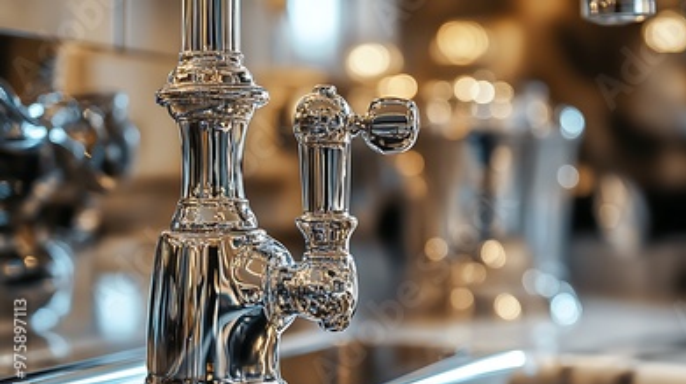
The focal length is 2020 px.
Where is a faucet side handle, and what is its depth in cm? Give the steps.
Pixel: (390, 125)
Edge pixels: (367, 144), (416, 106)
Size in the image = √((416 - 367)² + (144 - 106)²) = 62 px
Actual size ≈ 2.1 cm
Depth = focal length × actual size / size in the image = 2020 × 2.1 / 62 = 68.4 cm
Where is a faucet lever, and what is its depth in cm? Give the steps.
Pixel: (330, 199)
Edge pixels: (309, 318), (348, 104)
Size in the image = √((348 - 309)² + (318 - 104)²) = 218 px
Actual size ≈ 7.4 cm
Depth = focal length × actual size / size in the image = 2020 × 7.4 / 218 = 68.6 cm
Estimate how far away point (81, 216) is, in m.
0.881
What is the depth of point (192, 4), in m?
0.697
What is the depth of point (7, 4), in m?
0.825
